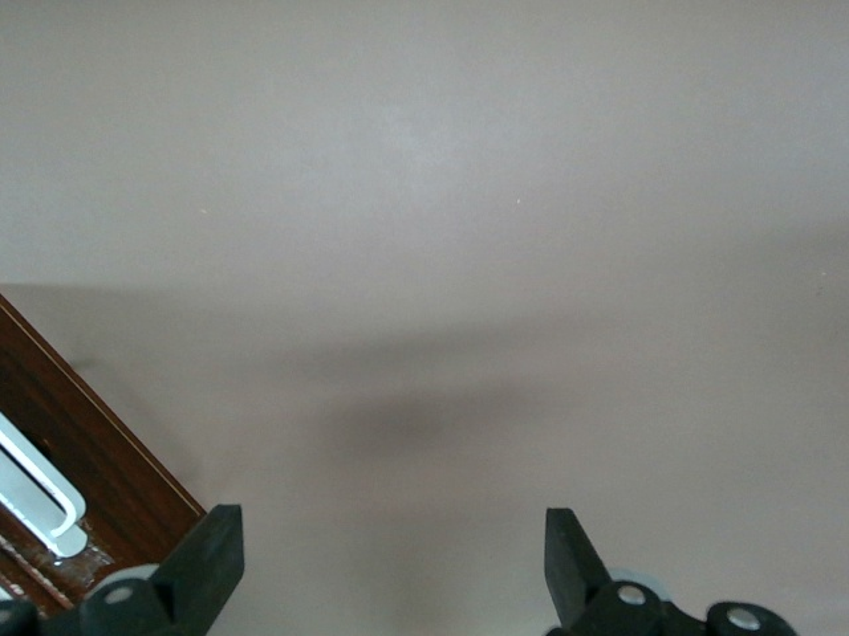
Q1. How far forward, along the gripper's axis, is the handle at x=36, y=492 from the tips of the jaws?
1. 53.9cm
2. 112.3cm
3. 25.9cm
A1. 3.

